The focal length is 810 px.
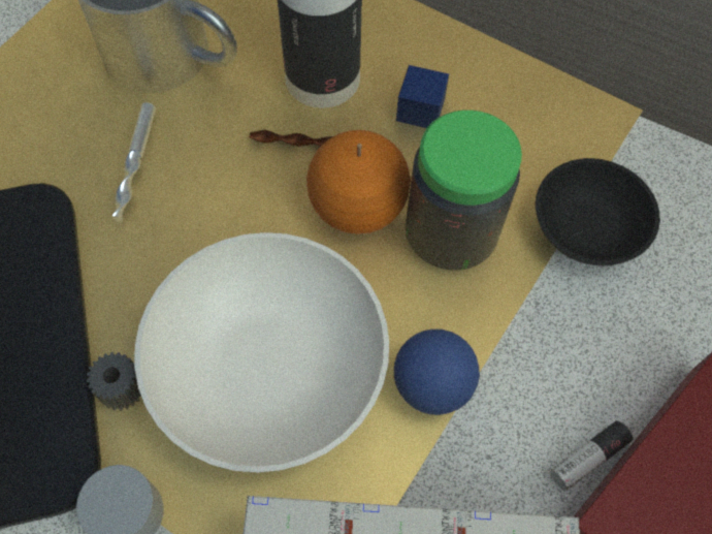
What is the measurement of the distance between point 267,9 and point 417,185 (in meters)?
0.240

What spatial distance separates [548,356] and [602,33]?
58.1 centimetres

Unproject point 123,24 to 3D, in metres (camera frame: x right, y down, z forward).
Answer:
(-0.150, -0.156, 0.523)

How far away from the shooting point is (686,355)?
0.502 m

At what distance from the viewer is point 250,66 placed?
59.7cm

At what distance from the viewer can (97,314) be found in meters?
0.507

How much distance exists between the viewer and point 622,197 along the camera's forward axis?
1.762 ft

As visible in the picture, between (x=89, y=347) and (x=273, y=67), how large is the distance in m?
0.243

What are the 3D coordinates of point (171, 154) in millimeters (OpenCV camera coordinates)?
(-128, -78, 562)

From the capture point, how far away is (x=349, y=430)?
1.435 ft

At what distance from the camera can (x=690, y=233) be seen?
1.772 feet

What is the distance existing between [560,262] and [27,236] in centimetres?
34.5

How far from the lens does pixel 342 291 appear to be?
493 mm

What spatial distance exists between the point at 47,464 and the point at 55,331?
0.081 metres

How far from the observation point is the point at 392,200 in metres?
0.496

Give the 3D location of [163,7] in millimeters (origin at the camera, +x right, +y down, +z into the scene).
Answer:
(-124, -166, 521)

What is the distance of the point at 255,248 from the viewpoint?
19.52 inches
